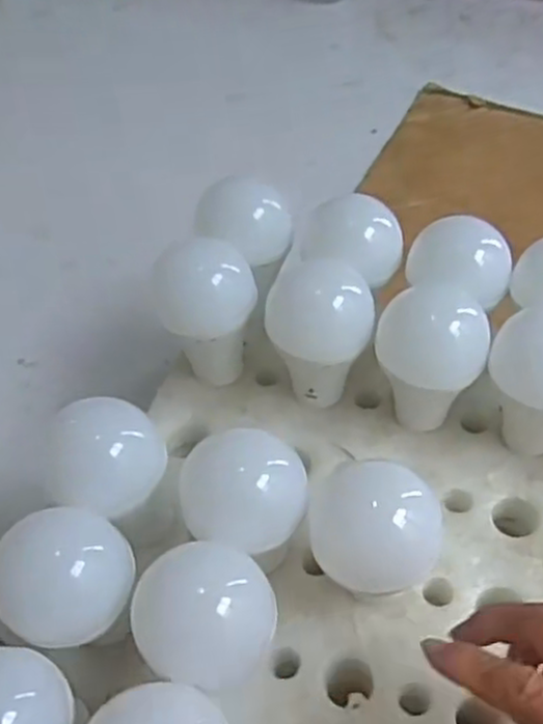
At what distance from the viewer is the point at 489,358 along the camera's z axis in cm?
45.6

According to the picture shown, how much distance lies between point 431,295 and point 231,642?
22.8 cm

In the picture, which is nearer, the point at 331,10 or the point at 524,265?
the point at 524,265

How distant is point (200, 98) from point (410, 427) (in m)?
0.57

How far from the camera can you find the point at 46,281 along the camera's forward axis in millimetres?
735

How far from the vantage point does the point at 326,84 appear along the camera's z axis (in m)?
0.95

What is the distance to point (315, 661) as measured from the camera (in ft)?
1.36

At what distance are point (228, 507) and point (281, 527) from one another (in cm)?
2.9

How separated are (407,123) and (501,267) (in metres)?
0.39

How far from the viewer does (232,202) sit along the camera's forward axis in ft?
1.75

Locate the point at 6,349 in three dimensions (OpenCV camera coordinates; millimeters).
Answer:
(-217, -9, 676)

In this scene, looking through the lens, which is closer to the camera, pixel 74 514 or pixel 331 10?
pixel 74 514

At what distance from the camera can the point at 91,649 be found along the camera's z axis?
41.7 centimetres

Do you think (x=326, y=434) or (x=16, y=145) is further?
(x=16, y=145)

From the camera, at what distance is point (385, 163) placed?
0.80 meters

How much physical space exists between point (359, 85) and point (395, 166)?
19.9 centimetres

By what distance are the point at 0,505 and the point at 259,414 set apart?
0.20 m

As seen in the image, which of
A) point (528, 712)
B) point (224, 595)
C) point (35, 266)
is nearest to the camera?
point (528, 712)

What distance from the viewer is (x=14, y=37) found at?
3.224 ft

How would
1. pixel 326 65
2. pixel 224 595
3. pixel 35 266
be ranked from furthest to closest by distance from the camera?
pixel 326 65 > pixel 35 266 > pixel 224 595

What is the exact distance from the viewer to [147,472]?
419 mm

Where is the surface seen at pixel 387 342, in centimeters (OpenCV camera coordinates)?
(6.8, -1.0, 45.8)

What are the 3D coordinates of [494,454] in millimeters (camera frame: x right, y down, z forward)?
(142, 59, 493)
